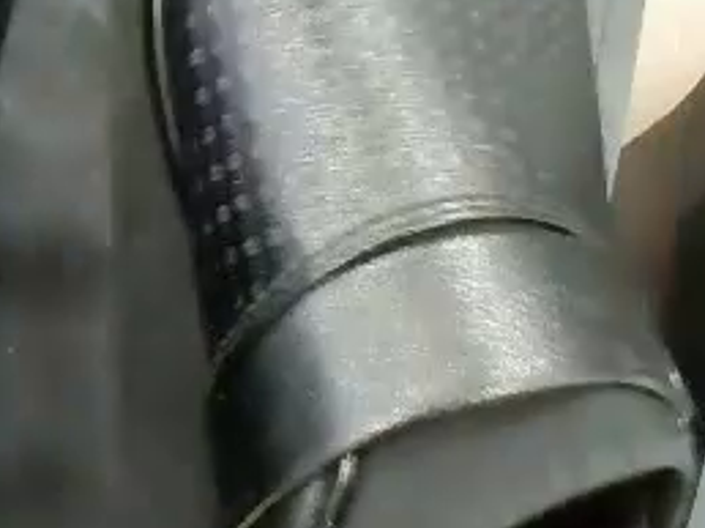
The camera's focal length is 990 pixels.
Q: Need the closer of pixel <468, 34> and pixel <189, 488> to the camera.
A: pixel <468, 34>
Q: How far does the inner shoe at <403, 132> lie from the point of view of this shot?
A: about 129 millimeters
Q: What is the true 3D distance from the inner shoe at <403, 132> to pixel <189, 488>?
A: about 118 millimeters
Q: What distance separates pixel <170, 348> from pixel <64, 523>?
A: about 48 millimeters
